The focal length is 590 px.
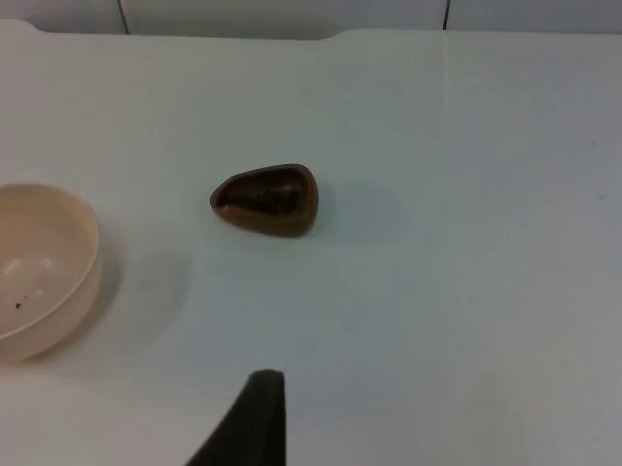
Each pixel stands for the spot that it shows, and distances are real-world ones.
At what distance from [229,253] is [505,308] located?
226 millimetres

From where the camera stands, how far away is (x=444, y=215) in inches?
20.53

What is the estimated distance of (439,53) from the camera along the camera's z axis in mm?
686

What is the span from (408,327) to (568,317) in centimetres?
12.0

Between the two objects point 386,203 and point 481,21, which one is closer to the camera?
point 386,203

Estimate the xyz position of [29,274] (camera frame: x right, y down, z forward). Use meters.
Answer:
(-0.230, 0.020, 0.490)

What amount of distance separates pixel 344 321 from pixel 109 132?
0.328 meters

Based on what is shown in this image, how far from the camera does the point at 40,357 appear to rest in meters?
0.439

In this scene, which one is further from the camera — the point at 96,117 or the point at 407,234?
the point at 96,117

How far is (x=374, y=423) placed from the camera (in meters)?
0.399

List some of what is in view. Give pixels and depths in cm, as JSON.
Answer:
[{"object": "cup", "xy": [267, 200], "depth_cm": 52.4}, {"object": "bowl", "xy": [39, 267], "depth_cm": 49.5}]

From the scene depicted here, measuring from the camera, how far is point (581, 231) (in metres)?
0.505

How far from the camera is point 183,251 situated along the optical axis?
502 mm

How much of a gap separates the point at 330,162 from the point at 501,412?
27.9cm

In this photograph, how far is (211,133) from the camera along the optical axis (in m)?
0.602

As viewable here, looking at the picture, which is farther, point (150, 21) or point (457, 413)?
point (150, 21)

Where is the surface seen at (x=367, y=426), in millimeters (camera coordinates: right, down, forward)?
(39, 119, 398)

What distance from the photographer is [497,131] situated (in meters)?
0.594
